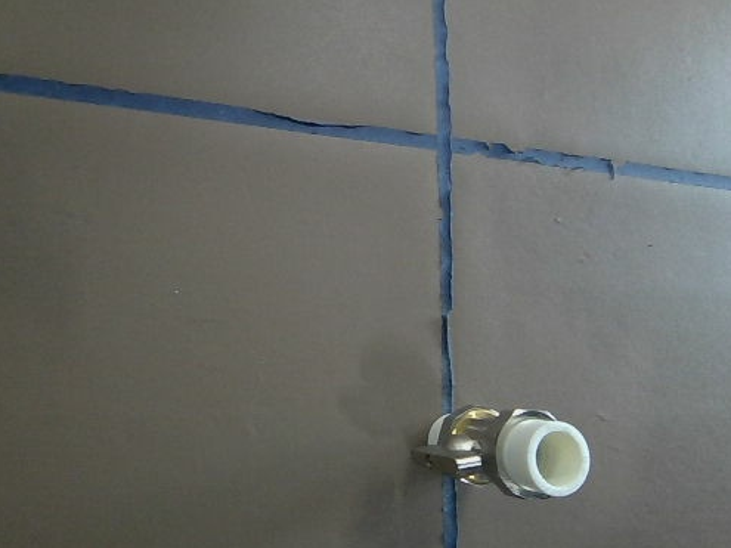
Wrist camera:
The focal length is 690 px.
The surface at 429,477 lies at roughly 15 in from the camera.
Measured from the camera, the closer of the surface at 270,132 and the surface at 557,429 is the surface at 557,429.
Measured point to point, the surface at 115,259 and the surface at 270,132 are 4 in apart.
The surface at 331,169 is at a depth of 15 in.
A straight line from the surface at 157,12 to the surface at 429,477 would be 12 in long.
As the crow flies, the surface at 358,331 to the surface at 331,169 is 4 in.
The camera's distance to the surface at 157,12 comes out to 14 in.
